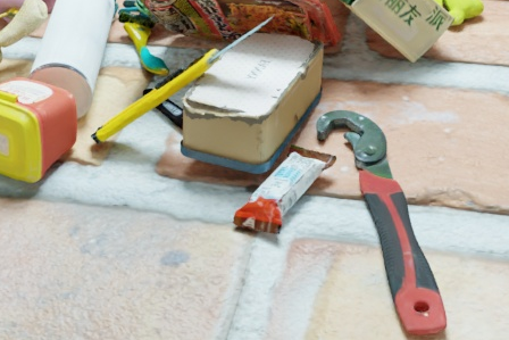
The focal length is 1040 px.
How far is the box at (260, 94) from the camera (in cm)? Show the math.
Edge pixels: (183, 94), (320, 93)
Real size across the view ≈ 12.4 cm
Size in the image = sqrt((320 - 183)^2 + (94 - 93)^2) = 137 px
Depth = focal length * real size / size in the image = 1040 * 12.4 / 137 = 94.1 cm
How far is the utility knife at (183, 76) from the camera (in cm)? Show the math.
Edge pixels: (94, 140), (272, 18)
Real size across the view ≈ 19.3 cm
Size in the image = sqrt((272 - 94)^2 + (140 - 18)^2) = 216 px
Depth = focal length * real size / size in the image = 1040 * 19.3 / 216 = 92.9 cm
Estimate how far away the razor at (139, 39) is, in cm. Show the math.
Edge pixels: (127, 2), (162, 76)
Real size across the view ≈ 8.6 cm
Size in the image = sqrt((162 - 127)^2 + (76 - 2)^2) = 82 px
Depth = focal length * real size / size in the image = 1040 * 8.6 / 82 = 109.1 cm
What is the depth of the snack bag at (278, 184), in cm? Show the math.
Edge pixels: (319, 151), (250, 230)
Real size across the view ≈ 8.8 cm
Size in the image = sqrt((319 - 250)^2 + (230 - 151)^2) = 105 px
Depth = focal length * real size / size in the image = 1040 * 8.8 / 105 = 87.2 cm
